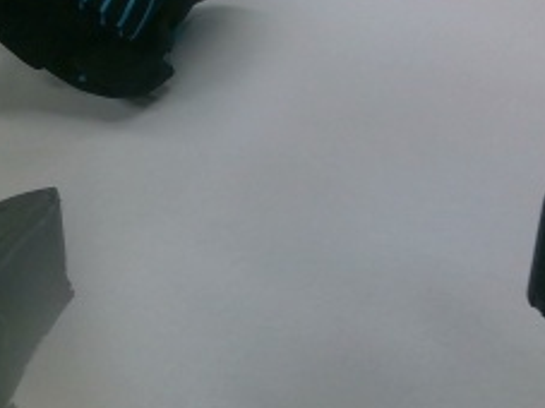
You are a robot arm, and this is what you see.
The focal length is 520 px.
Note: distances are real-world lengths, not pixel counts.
Between the spot at pixel (133, 99) and the spot at pixel (97, 183), the distance is 6.7 centimeters.
Between the spot at pixel (399, 193) and the spot at pixel (349, 152), the distance is 3.3 centimeters.
Between the spot at pixel (423, 37) and the spot at pixel (243, 54), the distance is 10.9 centimeters.
